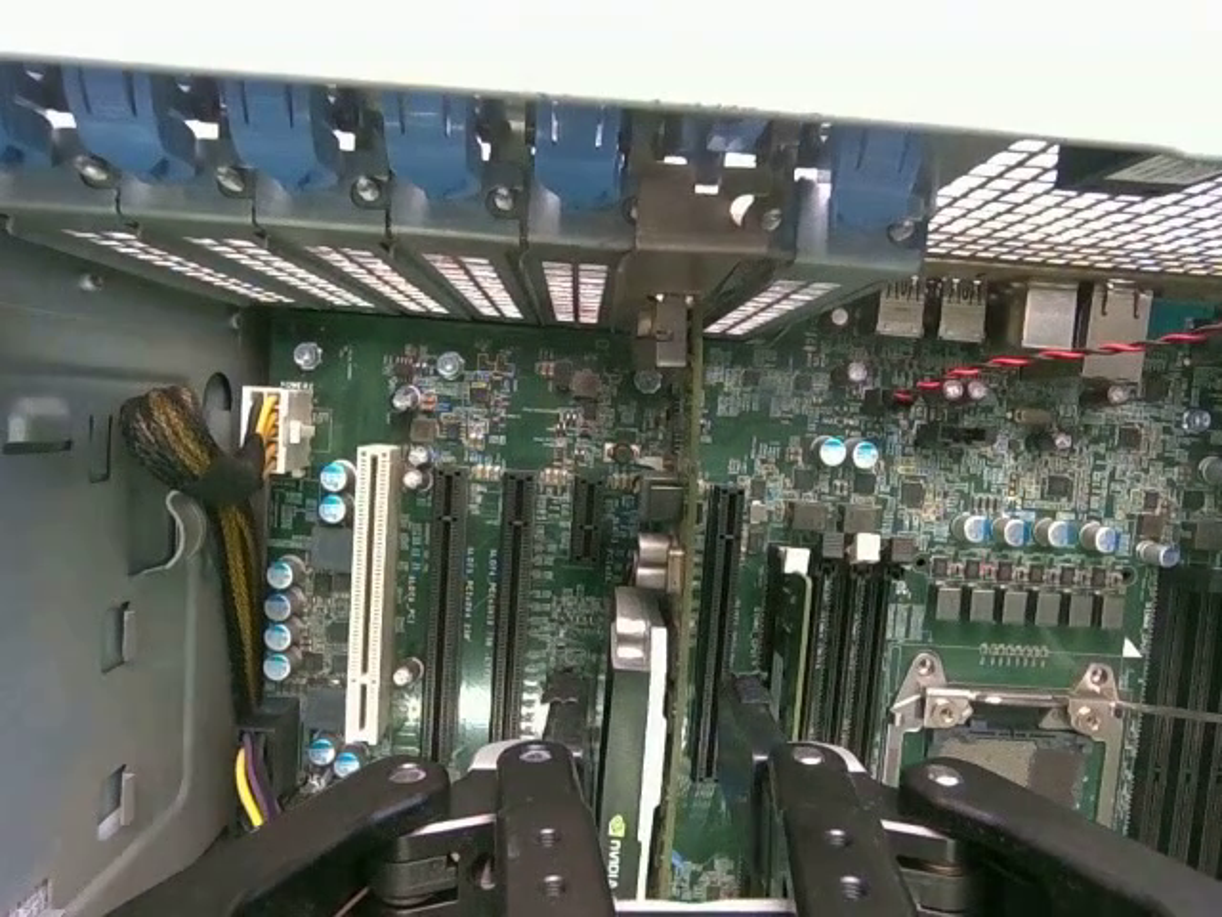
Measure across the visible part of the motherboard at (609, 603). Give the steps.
Actual size: about 27.7 cm
Opposite edges: (268, 603), (1163, 603)
Size in the image = 1163 - 268 = 895 px
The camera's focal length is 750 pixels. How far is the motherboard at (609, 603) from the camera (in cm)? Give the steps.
Distance = focal length * actual size / size in the image = 750 * 27.7 / 895 = 23.2 cm
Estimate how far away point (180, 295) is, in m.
0.182
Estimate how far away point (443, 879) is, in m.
0.091
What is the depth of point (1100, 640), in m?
0.236
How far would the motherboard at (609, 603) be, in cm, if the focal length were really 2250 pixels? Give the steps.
Distance = focal length * actual size / size in the image = 2250 * 27.7 / 895 = 69.6 cm
